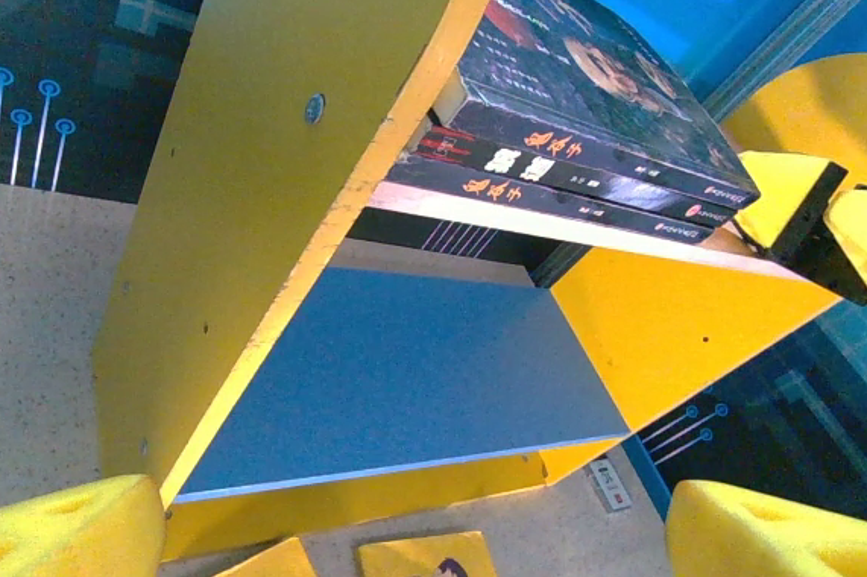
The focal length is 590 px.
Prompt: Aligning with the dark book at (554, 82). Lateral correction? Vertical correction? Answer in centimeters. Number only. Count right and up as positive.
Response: +5.2, +4.3

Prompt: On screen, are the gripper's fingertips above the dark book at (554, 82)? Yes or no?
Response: no

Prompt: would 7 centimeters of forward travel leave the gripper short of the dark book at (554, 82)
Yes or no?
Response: yes

